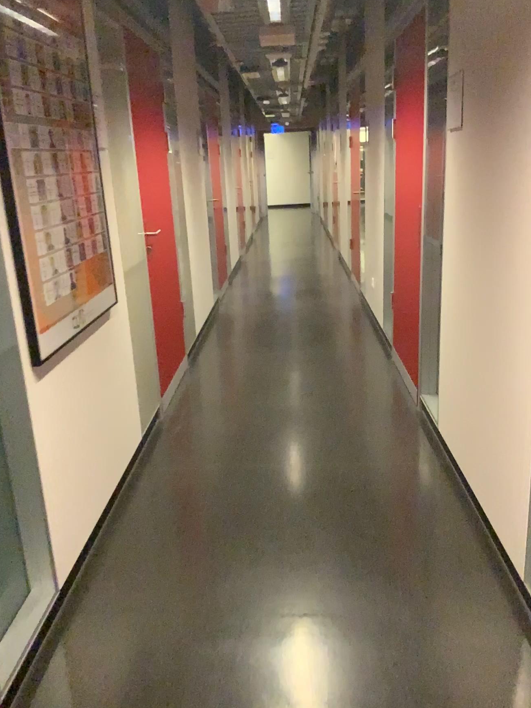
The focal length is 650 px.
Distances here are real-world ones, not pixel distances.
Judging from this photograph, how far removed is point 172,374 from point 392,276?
1571mm

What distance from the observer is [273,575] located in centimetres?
230

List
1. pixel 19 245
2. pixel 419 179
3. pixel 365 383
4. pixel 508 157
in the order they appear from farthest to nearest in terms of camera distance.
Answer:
pixel 365 383 → pixel 419 179 → pixel 508 157 → pixel 19 245

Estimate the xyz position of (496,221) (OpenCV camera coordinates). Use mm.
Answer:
(767, -440, 2165)

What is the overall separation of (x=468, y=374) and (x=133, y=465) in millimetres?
1636

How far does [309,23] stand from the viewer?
433 cm

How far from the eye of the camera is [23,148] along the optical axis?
1.93 m

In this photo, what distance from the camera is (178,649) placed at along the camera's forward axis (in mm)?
1968

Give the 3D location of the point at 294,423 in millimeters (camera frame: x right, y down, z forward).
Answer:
(162, 383, 3601)

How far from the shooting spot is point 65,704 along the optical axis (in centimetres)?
178

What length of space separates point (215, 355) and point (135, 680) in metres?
3.11

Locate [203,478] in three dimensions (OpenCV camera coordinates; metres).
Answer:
(-0.29, 0.58, 3.02)

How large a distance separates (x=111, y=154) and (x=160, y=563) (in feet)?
6.23

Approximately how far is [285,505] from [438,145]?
78.7 inches

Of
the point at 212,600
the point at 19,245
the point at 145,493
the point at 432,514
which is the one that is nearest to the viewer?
the point at 19,245

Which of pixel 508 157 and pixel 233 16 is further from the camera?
pixel 233 16

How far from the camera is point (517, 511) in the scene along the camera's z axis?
202 centimetres

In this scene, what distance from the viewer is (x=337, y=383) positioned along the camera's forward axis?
4.18m

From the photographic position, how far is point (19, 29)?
6.31 ft

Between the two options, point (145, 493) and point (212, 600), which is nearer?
point (212, 600)

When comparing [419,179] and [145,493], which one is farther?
[419,179]

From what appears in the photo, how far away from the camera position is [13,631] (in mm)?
1893

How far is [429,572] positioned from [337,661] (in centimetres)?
54
